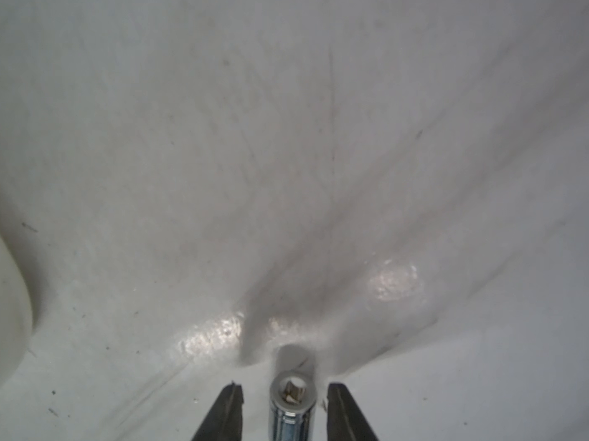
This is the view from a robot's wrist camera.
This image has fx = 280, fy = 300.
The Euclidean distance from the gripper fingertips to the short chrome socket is 0.5 centimeters.
